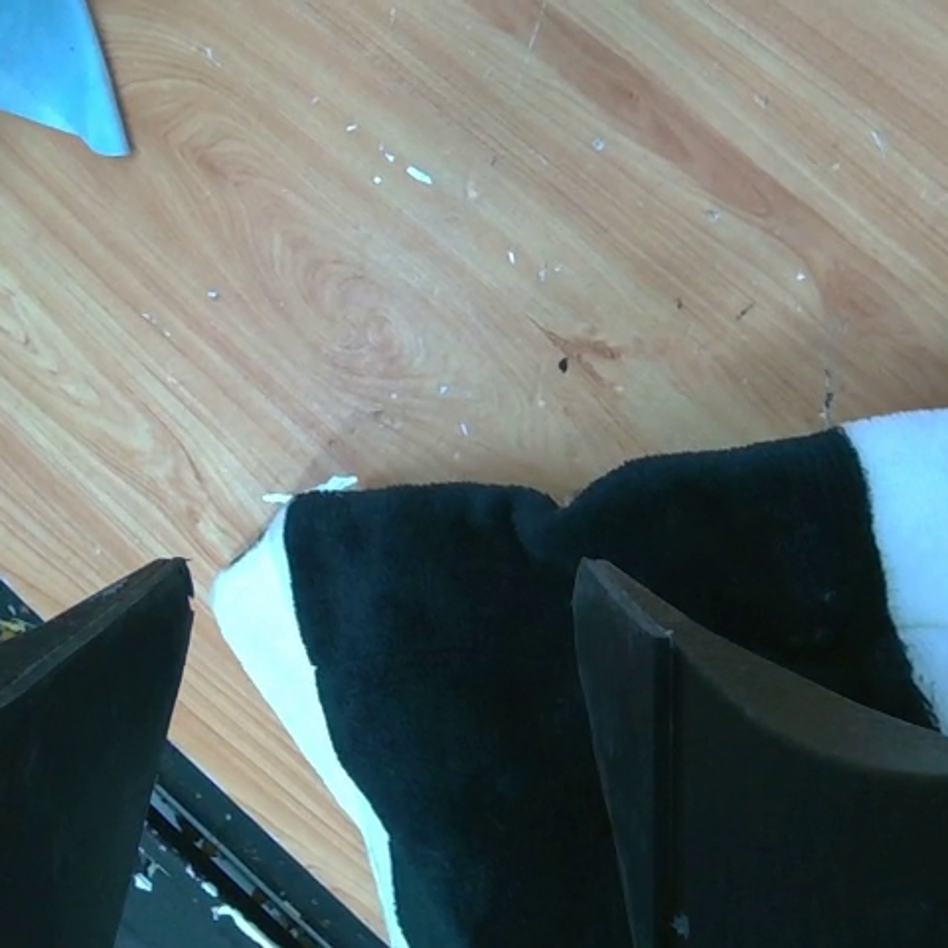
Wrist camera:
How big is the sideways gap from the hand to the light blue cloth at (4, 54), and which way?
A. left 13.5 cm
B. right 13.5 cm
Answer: A
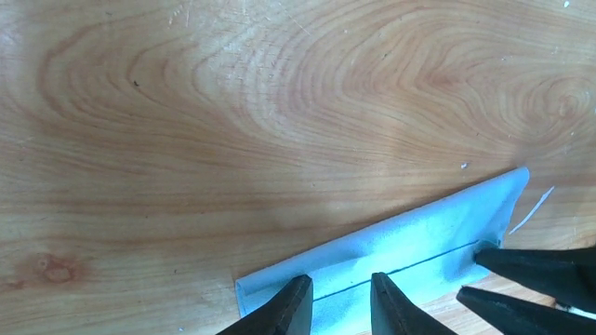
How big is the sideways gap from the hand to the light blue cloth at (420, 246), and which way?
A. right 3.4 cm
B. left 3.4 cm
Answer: A
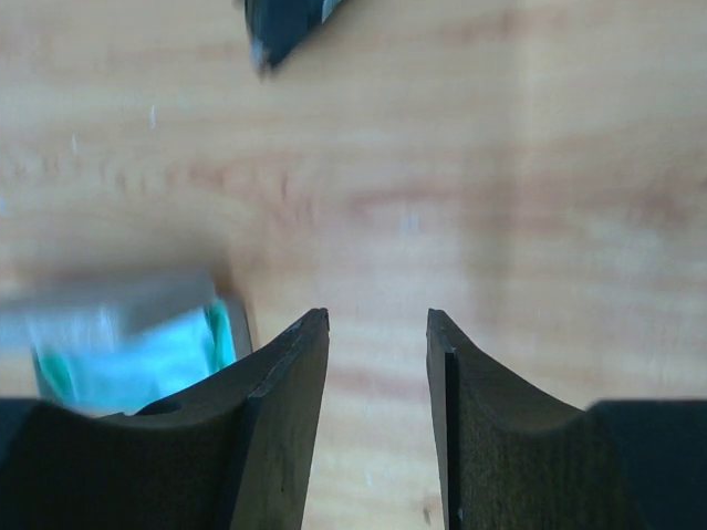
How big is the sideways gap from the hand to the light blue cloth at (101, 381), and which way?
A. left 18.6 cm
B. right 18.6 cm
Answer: A
